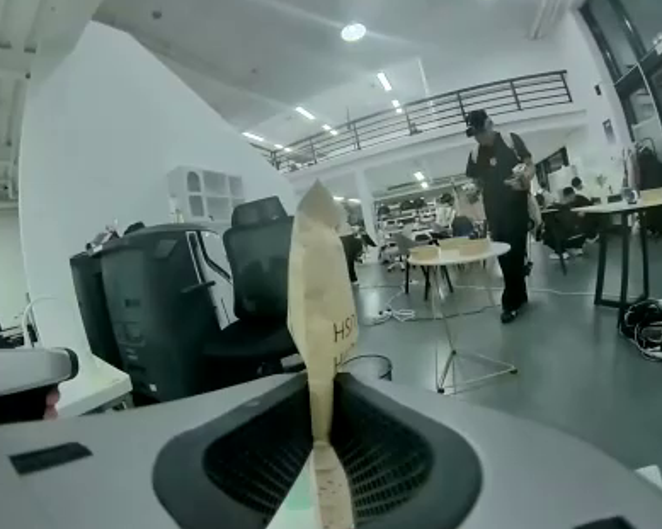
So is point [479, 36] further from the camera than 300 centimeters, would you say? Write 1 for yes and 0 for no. 1
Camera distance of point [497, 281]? About 271.6 centimeters from the camera.
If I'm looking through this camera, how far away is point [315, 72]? Roughly 572.1 centimeters from the viewpoint.
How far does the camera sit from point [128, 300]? Depth: 111.1 centimeters.
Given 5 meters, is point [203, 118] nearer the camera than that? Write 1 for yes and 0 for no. 1
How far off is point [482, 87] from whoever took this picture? Somewhere near 456.3 centimeters.
